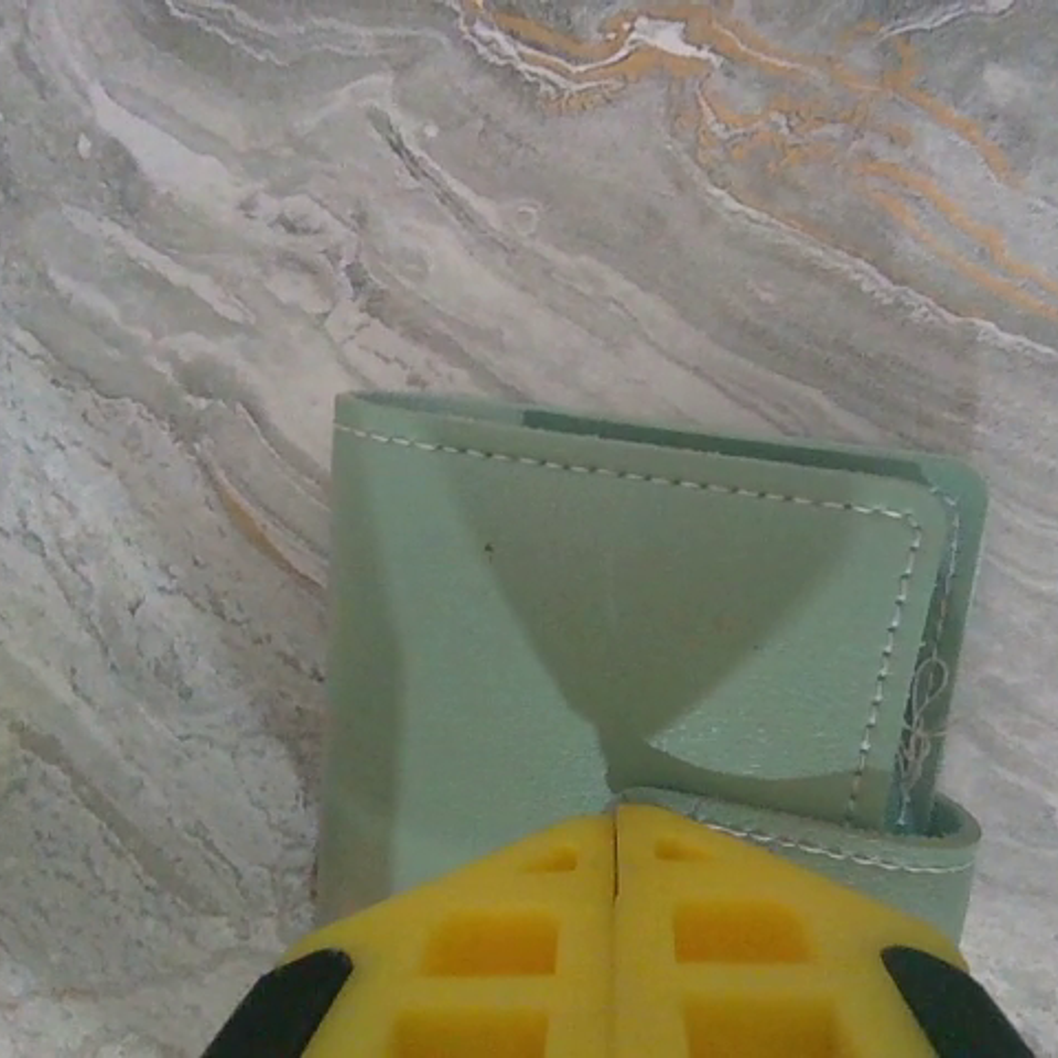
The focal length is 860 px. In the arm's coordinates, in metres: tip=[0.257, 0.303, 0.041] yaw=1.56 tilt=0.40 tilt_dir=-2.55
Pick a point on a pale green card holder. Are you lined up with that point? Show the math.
Pale green card holder: pixel (649, 640)
Spot straight below the gripper: (632, 817)
Offset right in the picture ≈ 0.003 m
Offset up in the picture ≈ 0.022 m
Picture right, in the arm's axes = (cos(yaw), sin(yaw)) = (cos(1.56), sin(1.56)) = (0.011, 1.000)
Picture up, in the arm's axes = (-sin(yaw), cos(yaw)) = (-1.000, 0.011)
Move = offset right × picture right + offset up × picture up = 0.003 × (0.011, 1.000) + 0.022 × (-1.000, 0.011) = (-0.022, 0.003) m
Goal = tip + move = (0.257, 0.303) + (-0.022, 0.003) = (0.235, 0.306) m
Length of the move = √((-0.022)² + 0.003²) = 0.022 m
Lined up (within 0.02 m)? 0.022 ≥ 0.02, so no
